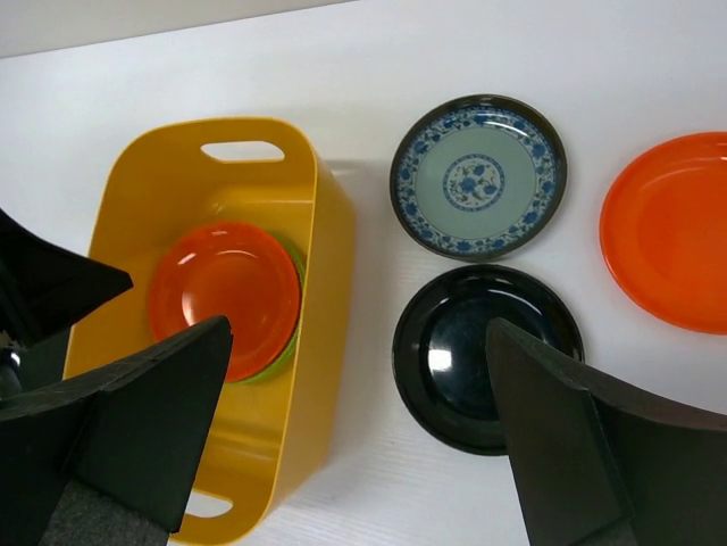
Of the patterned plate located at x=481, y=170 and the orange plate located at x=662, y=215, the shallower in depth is the orange plate.
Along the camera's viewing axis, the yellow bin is 432 millimeters out.
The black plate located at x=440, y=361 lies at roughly 378 millimeters from the camera.
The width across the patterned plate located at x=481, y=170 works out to 150 millimeters.
